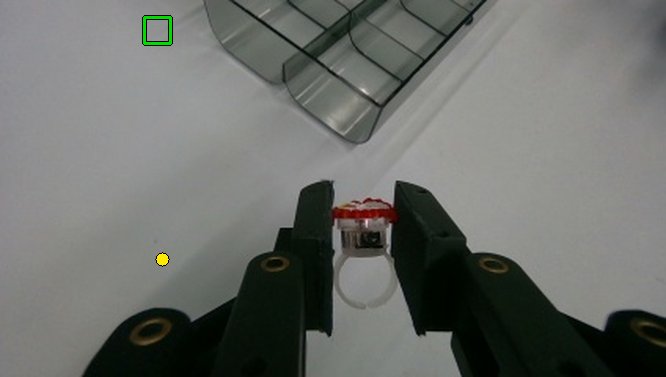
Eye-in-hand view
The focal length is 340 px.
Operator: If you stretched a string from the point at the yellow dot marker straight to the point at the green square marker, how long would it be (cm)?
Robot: 14.8cm.
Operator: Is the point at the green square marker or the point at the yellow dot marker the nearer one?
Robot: The point at the yellow dot marker.
